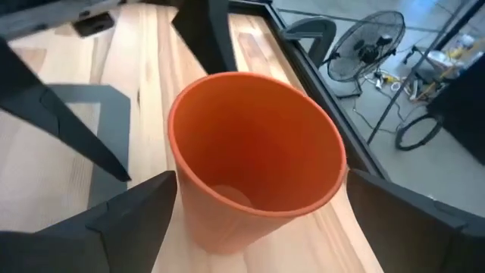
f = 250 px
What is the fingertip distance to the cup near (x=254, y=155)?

5.4 cm

